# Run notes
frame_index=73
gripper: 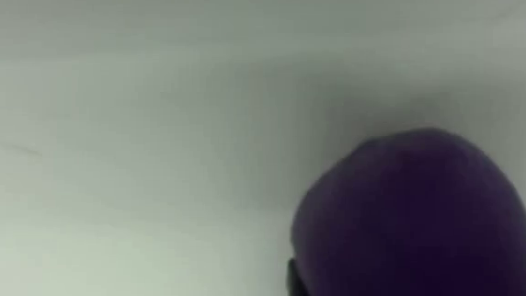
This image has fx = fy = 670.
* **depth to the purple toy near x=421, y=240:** 13 cm
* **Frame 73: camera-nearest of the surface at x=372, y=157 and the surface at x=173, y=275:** the surface at x=372, y=157
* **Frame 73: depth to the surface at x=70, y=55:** 18 cm
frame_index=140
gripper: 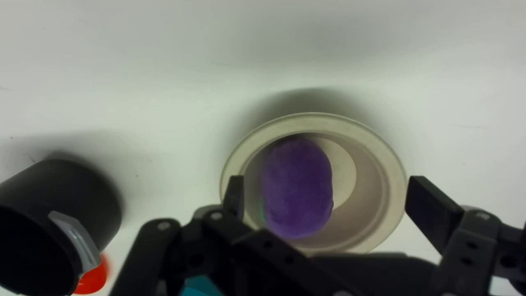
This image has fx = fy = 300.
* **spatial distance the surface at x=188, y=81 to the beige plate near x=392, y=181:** 18 cm
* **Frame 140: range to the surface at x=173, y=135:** 28 cm
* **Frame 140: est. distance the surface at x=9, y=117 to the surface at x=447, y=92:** 39 cm
